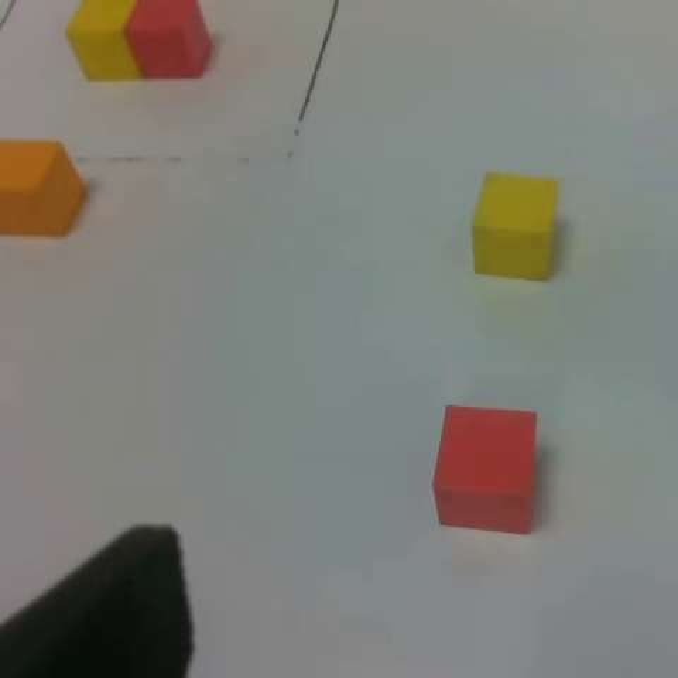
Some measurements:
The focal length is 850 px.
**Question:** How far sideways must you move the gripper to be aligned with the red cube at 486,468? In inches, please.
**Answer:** Estimate: 0.5 in right.

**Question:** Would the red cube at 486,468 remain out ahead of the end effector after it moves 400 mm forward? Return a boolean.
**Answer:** false

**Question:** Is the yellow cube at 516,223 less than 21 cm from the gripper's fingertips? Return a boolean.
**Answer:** false

